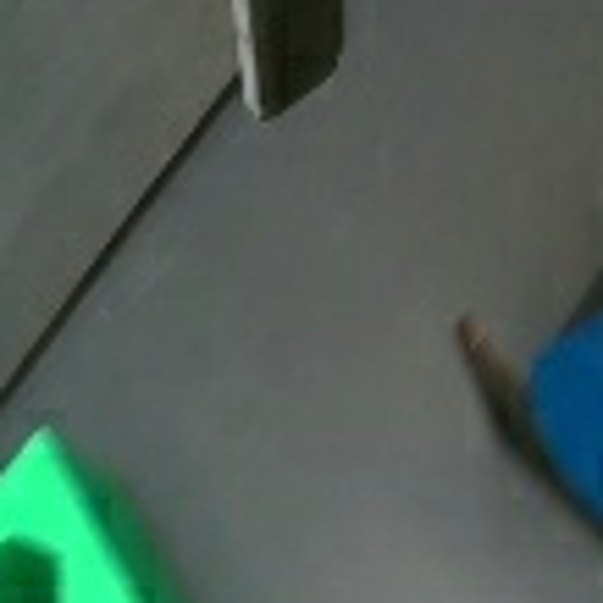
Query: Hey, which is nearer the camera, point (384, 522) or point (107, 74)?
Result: point (384, 522)
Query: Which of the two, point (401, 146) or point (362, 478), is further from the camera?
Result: point (401, 146)
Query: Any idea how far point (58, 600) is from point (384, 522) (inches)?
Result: approximately 5.9 inches
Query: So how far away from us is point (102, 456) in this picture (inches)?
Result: approximately 16.4 inches
